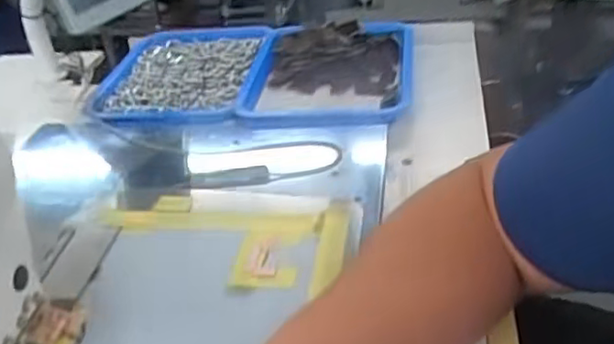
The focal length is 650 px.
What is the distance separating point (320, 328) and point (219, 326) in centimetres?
20.1

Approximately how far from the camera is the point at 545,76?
1.057 metres

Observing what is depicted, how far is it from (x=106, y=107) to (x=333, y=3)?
1.787 metres

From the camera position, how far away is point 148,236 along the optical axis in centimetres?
62.8

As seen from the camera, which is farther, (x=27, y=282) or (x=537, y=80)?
(x=537, y=80)

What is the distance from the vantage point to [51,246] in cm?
56.0

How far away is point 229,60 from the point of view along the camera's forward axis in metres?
0.936

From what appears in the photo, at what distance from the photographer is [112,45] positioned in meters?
2.204

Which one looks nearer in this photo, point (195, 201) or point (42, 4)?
point (195, 201)

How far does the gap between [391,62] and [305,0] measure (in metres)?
1.678

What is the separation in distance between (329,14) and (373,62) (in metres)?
1.673

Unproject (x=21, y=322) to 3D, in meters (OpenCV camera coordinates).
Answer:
(-0.190, 0.100, 0.433)

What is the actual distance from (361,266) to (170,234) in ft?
0.935

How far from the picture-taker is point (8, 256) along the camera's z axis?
0.419 meters

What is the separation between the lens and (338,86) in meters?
0.854

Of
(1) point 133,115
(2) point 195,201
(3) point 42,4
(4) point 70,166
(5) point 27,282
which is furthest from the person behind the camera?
(3) point 42,4

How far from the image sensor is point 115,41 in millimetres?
2212

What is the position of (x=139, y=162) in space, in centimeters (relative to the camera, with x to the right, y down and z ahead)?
(-19.5, -1.1, 75.8)

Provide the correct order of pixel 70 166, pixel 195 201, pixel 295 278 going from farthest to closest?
pixel 70 166, pixel 195 201, pixel 295 278

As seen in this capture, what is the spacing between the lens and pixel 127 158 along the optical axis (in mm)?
765

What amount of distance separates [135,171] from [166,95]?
0.167 m

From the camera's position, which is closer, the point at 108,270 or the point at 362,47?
the point at 108,270

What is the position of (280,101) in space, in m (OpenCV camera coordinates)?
(-0.034, -0.091, 0.834)
